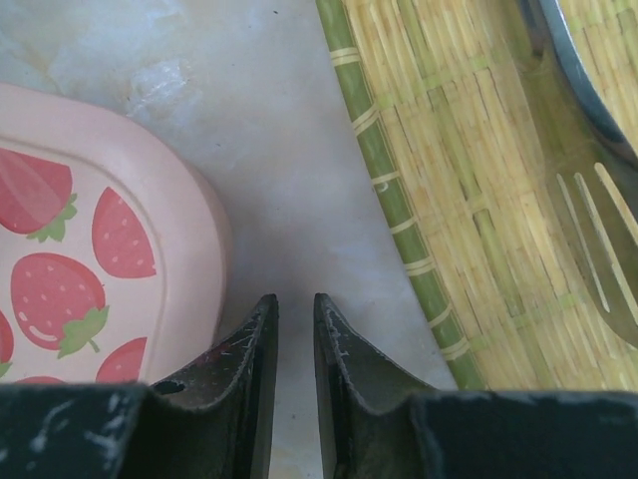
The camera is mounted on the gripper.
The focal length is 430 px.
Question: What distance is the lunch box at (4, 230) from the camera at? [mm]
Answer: approximately 95mm

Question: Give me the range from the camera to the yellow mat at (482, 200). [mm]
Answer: approximately 144mm

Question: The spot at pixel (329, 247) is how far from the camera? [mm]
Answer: approximately 151mm

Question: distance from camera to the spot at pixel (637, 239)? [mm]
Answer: approximately 106mm

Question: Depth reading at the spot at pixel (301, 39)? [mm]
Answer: approximately 145mm

